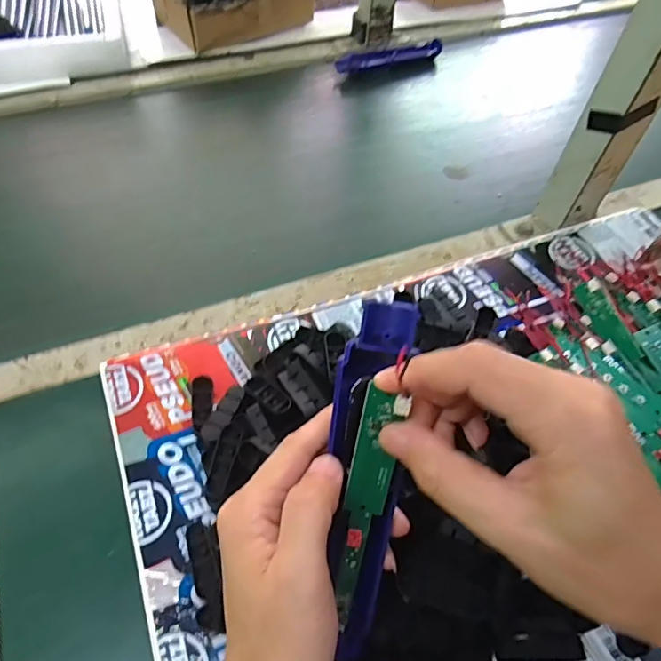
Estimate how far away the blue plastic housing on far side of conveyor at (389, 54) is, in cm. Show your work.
Edges: (334, 66), (442, 48)
Physical size ~ 16.3 cm
Size in the image = sqrt((442 - 334)**2 + (66 - 48)**2) = 109 px
Focal length ~ 500 px
Distance = focal length * physical size / size in the image = 500 * 16.3 / 109 = 74.8 cm
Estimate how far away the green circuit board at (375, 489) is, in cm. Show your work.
Edges: (386, 392), (347, 626)
Physical size ~ 11.3 cm
Size in the image = sqrt((386 - 347)**2 + (626 - 392)**2) = 237 px
Distance = focal length * physical size / size in the image = 500 * 11.3 / 237 = 23.8 cm
